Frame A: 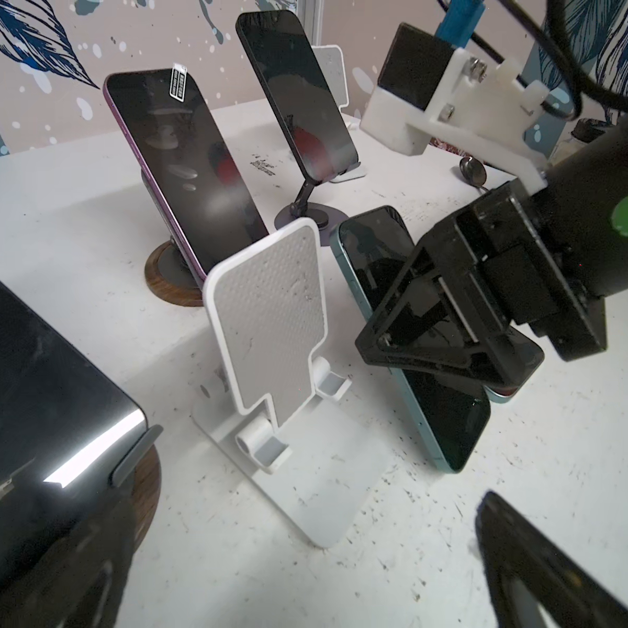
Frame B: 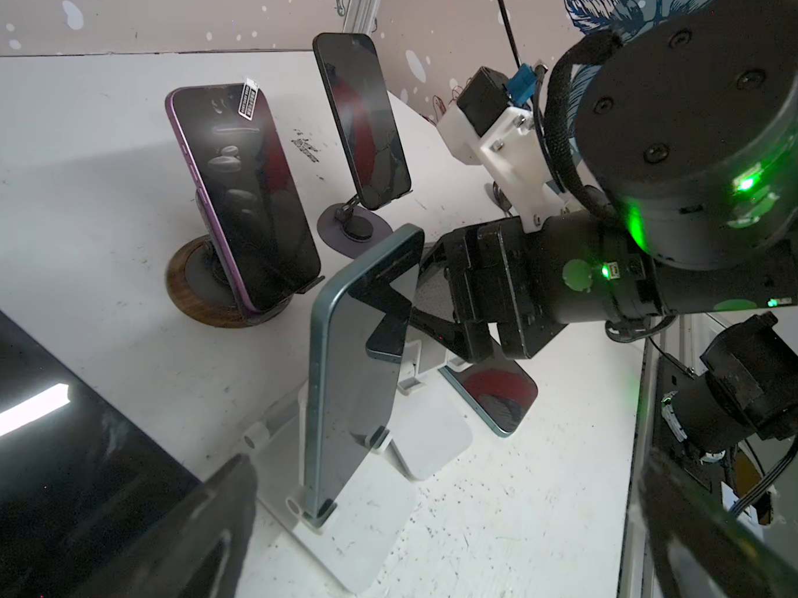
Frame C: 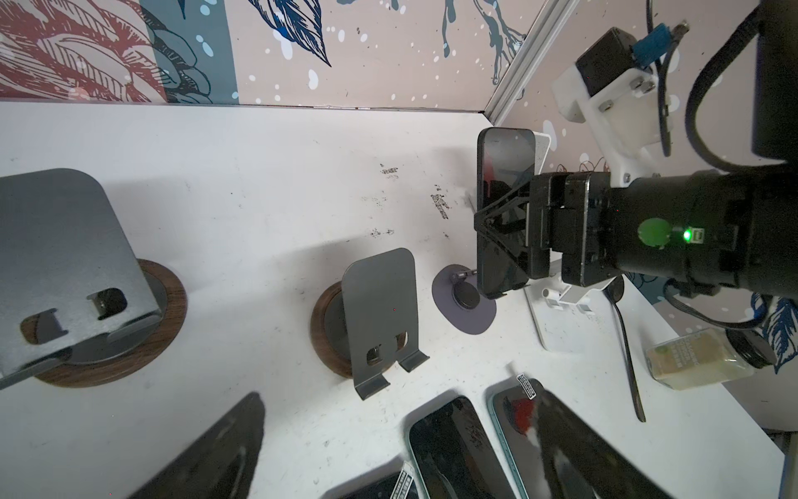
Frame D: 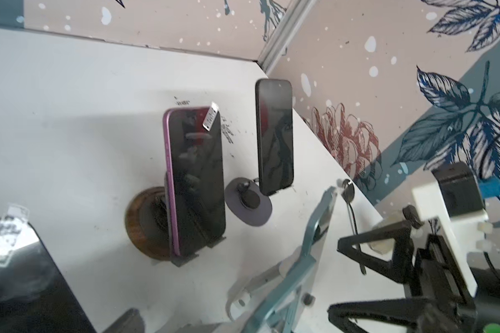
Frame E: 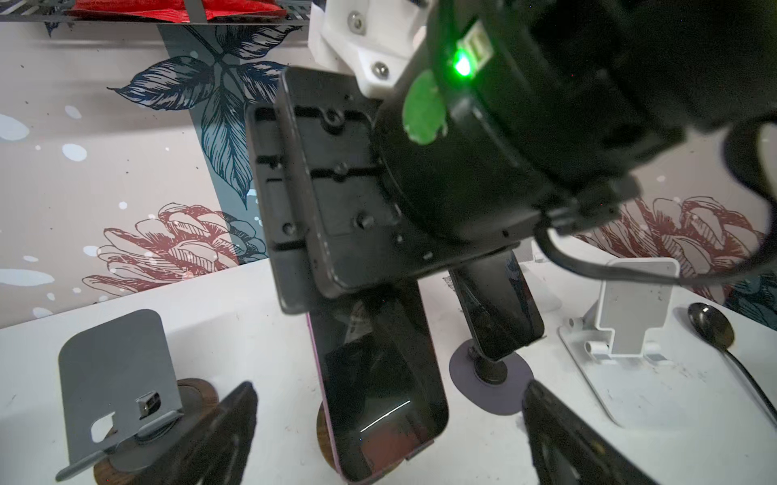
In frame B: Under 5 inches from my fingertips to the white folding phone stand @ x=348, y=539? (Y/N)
N

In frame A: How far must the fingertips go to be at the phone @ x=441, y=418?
Measured at the fingertips, my distance to the phone @ x=441, y=418 is 5.2 inches.

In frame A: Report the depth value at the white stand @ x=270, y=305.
From the lens, the white stand @ x=270, y=305 is about 5.7 inches away.

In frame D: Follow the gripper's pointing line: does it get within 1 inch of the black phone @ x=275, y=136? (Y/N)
N

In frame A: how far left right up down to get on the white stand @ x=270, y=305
To aim the arm at the white stand @ x=270, y=305, jog it 0.5 inches left and 0.9 inches up.

